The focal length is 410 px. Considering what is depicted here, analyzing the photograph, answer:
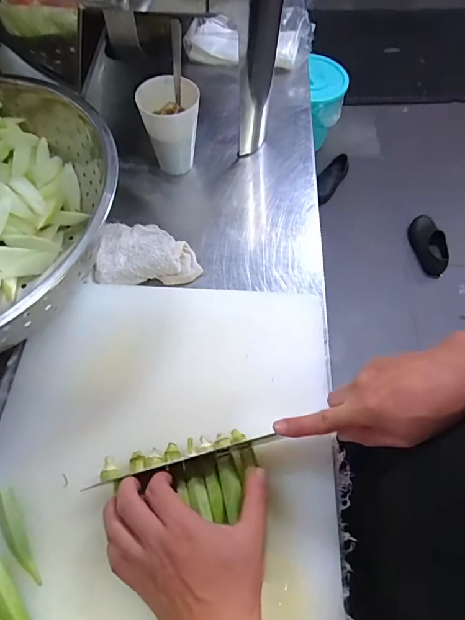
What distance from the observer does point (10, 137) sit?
54.8cm

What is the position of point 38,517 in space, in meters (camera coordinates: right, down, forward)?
(-0.182, 0.194, 0.381)

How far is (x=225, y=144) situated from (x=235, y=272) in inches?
10.38

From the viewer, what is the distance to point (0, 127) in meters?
0.544

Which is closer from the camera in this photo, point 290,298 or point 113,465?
point 113,465

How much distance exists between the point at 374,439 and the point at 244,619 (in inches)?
6.81

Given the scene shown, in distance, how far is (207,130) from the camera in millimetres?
678

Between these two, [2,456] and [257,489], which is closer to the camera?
[257,489]

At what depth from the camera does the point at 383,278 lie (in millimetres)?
1707

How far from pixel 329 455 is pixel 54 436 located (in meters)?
0.301

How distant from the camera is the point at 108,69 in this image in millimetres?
655

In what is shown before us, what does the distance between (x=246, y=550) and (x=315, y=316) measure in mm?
268

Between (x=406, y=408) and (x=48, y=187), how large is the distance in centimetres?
49.0

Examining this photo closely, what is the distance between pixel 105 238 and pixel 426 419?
43.8 cm

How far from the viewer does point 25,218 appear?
507 millimetres

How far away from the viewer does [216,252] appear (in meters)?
0.568

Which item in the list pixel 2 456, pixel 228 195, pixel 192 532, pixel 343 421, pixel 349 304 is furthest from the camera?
pixel 349 304

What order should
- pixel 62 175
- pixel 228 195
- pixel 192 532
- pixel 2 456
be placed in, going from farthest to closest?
pixel 228 195
pixel 62 175
pixel 2 456
pixel 192 532

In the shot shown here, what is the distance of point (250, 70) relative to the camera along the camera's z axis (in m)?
0.567

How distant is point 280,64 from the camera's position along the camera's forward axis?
73.7 cm

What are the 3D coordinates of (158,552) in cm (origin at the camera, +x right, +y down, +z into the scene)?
(-5.8, 19.0, 32.0)

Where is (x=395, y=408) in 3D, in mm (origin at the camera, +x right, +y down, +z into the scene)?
(136, 82, 344)

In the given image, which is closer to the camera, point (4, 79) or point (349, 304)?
point (4, 79)
